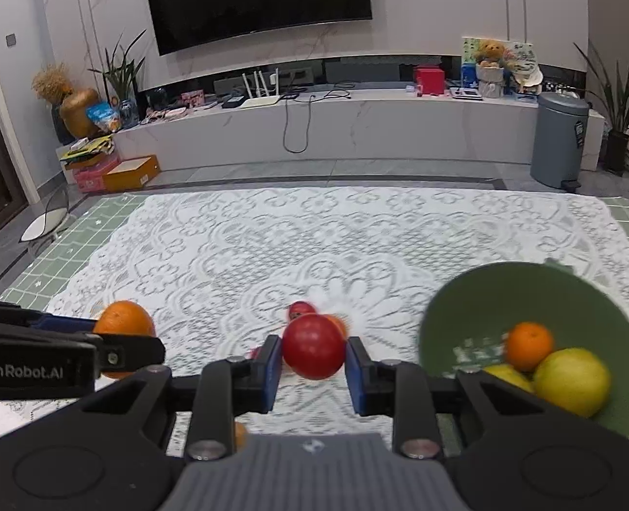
(1) Which is nearer in depth, the bowl @ (475, 301) or the grey bin @ (557, 146)?
Solution: The bowl.
(2) Which is nearer in depth, the red tomato @ (314, 346) or the low white cabinet @ (368, 126)?
Solution: The red tomato.
(3) Which is nearer in depth, point (227, 107) or point (571, 205)?
Solution: Point (571, 205).
(4) Which is nearer in depth, point (81, 119) or point (381, 7)?
Solution: Point (381, 7).
(5) Give me the range from the camera to point (454, 151). Use meters.
Solution: Roughly 1.64 meters.
(6) What's the 3D distance the bowl @ (475, 301) to the grey bin @ (557, 146), in meters?
Solution: Roughly 1.43 meters.
(7) I need the actual distance from the red tomato @ (314, 346) to point (524, 37), not the on-screen one. Use meters.
Solution: Roughly 2.04 meters.
